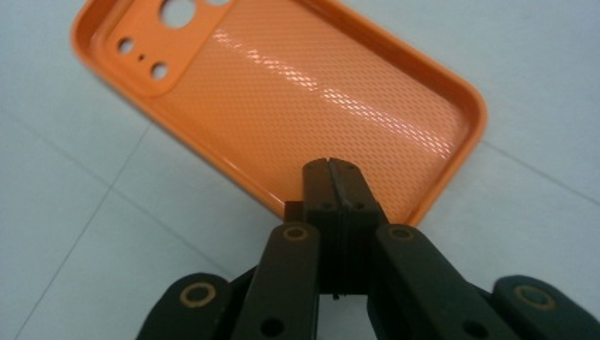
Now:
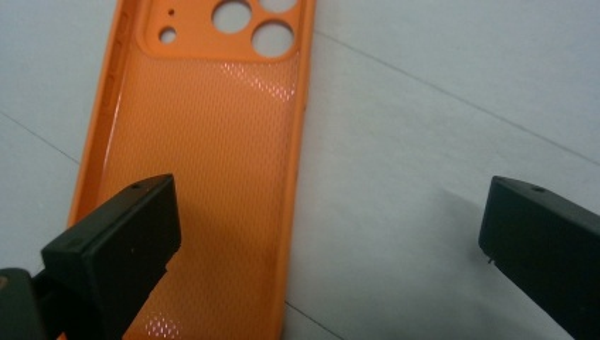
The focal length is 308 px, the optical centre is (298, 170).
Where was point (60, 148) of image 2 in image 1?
[74, 157]
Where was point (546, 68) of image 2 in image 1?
[538, 92]
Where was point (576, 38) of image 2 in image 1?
[573, 60]
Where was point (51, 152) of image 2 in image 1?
[67, 160]
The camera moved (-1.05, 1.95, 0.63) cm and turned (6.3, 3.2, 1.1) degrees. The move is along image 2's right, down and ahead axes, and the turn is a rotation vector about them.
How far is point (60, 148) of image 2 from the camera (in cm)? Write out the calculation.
In image 1: (74, 157)
Lens distortion: small
Corrected for the turn = (74, 157) rotated by (-6.3, -3.2, -1.1) degrees = (46, 196)
Disparity in y = 196 - 148 = 48 px
Pixels from centre = 196 - 170 = 26 px
Depth = (focal length × move down - pixels from centre × move ahead) / disparity = (308 × 1.95 - 26 × 0.63) / 48 = (600.6 - 16.38) / 48 = 584.22 / 48 = 12.2 cm
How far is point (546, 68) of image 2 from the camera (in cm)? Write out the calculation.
In image 1: (538, 92)
Lens distortion: small
Corrected for the turn = (538, 92) rotated by (-6.3, -3.2, -1.1) degrees = (506, 125)
Disparity in y = 125 - 68 = 57 px
Pixels from centre = 125 - 170 = -45 px
Depth = (focal length × move down - pixels from centre × move ahead) / disparity = (308 × 1.95 - (-45) × 0.63) / 57 = (600.6 - (-28.35)) / 57 = 628.95 / 57 = 11.0 cm
